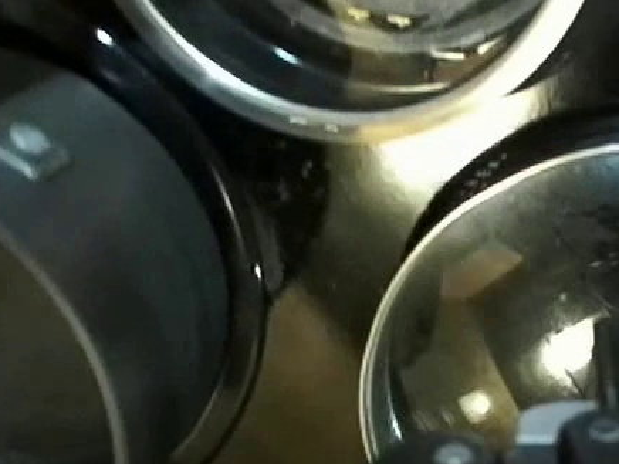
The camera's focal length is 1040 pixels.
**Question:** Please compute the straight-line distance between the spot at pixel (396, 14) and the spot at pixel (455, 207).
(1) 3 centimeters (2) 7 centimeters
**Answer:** (2)

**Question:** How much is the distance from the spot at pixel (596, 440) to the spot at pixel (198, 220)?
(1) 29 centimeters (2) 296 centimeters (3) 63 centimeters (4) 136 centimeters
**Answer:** (1)

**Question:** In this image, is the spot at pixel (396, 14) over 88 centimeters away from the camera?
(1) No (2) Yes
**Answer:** (1)

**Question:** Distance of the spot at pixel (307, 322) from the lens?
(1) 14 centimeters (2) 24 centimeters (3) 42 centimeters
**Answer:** (3)

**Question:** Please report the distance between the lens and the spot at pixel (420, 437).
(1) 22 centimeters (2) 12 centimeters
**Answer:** (2)

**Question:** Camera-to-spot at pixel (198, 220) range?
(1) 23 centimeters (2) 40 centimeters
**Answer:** (2)

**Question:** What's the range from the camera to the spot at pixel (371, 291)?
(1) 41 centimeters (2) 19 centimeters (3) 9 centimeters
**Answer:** (1)

